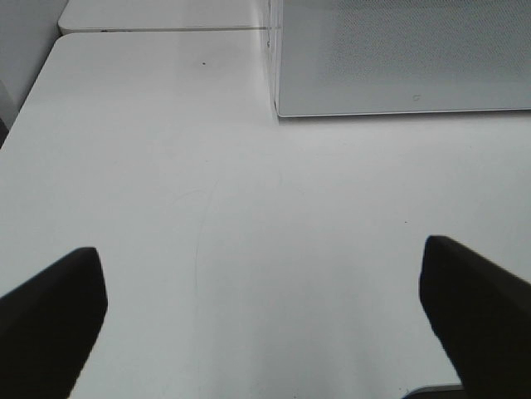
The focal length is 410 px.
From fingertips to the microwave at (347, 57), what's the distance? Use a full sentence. The microwave sits 16.2 inches from the gripper's fingertips.
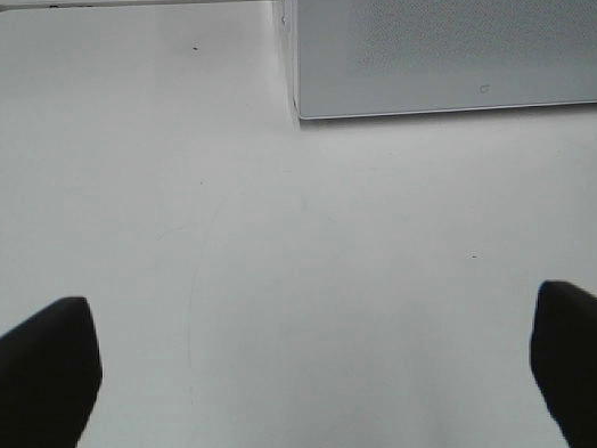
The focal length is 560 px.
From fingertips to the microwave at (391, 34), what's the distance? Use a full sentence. The microwave sits 15.2 inches from the gripper's fingertips.
